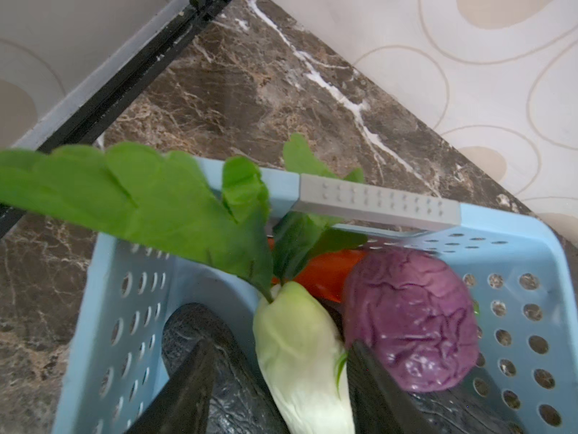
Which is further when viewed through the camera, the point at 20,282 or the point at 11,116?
the point at 11,116

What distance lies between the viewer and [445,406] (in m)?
0.120

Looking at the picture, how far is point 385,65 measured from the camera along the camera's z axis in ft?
0.762

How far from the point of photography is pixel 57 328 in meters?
0.131

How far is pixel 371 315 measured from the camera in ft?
0.336

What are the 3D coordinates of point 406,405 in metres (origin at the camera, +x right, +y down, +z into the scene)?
(0.031, 0.047, 0.065)

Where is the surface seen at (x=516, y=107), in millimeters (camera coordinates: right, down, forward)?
(189, -85, 209)

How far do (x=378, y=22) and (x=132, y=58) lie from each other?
0.731ft

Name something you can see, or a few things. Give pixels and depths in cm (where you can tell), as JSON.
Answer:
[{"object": "purple cabbage", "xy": [408, 319]}, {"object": "white-green leafy vegetable", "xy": [296, 345]}, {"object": "dark vegetable", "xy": [232, 361], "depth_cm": 12.4}]

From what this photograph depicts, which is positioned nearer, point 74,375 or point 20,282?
point 74,375

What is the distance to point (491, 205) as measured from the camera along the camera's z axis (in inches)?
9.49

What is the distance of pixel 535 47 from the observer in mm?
177

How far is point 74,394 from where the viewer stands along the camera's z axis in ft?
0.220

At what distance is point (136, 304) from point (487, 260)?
0.194m

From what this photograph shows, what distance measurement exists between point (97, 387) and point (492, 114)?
313 mm

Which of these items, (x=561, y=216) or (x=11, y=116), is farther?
(x=561, y=216)

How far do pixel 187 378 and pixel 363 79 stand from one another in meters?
0.250

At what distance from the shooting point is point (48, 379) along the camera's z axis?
0.126 meters
